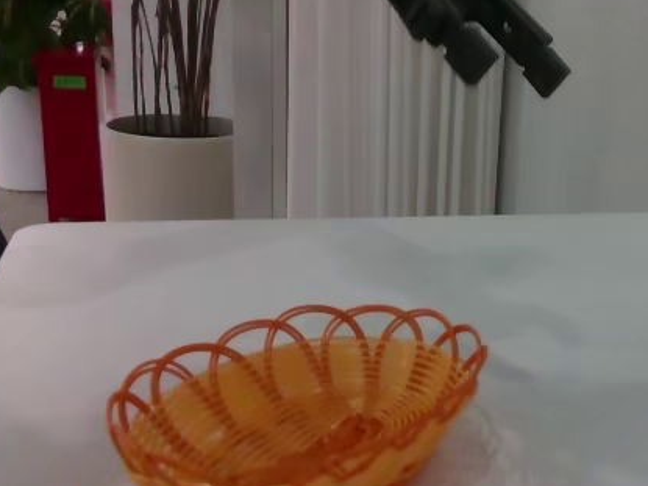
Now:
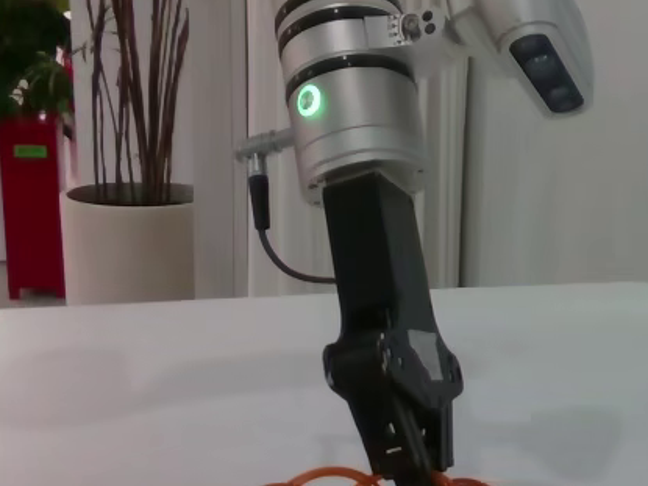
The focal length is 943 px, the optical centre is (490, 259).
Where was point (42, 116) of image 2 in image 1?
[80, 48]
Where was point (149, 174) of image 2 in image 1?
[187, 106]
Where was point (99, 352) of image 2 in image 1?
[155, 263]
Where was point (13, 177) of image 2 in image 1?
[52, 107]
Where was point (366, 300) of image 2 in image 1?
moved
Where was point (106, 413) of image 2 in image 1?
[166, 317]
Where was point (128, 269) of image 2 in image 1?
[168, 199]
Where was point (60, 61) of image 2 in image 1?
out of view
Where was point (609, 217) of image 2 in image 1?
out of view
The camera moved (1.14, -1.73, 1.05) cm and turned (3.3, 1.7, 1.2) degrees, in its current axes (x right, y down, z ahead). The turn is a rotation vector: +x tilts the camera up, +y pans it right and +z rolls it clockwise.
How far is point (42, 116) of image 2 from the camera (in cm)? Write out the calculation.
In image 1: (80, 48)
Lens distortion: small
Without the rotation = (80, 48) rotated by (-3.3, -1.7, -1.2) degrees = (47, 111)
Parallax in x = 47 - 42 = 5 px, too small to triangulate
Depth ≈ 271.6 cm
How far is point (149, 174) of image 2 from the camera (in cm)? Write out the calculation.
In image 1: (187, 106)
Lens distortion: small
Without the rotation = (187, 106) rotated by (-3.3, -1.7, -1.2) degrees = (156, 167)
Parallax in x = 156 - 149 = 7 px, too small to triangulate
Depth ≈ 201.8 cm
